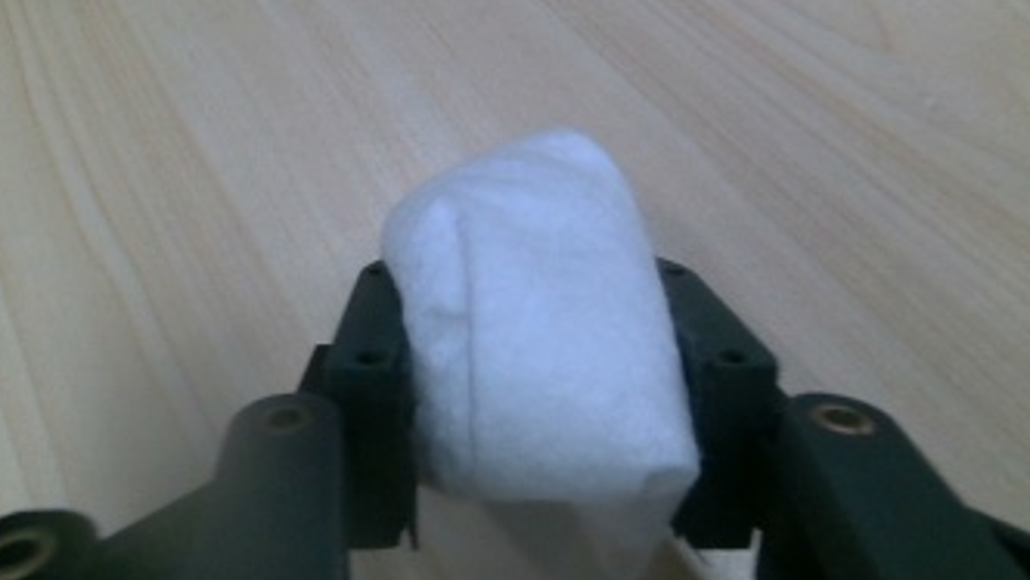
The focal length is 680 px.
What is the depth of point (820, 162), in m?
0.129
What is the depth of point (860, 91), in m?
0.136
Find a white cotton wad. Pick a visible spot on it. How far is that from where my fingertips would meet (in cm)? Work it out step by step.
Where the fingertips would meet: pixel (514, 305), depth ≈ 11.2 cm
White cotton wad: pixel (519, 255), depth ≈ 8.2 cm
Forward = object depth - fingertip depth = 8.2 - 11.2 = -3.0 cm
Right of the fingertips ≈ -0.2 cm
Down from the fingertips ≈ -0.8 cm
Straight-line distance = sqrt(forward^2 + right^2 + down^2) = sqrt((-3.0)^2 + (-0.2)^2 + (-0.8)^2) = 3.1 cm
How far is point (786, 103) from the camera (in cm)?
13.6
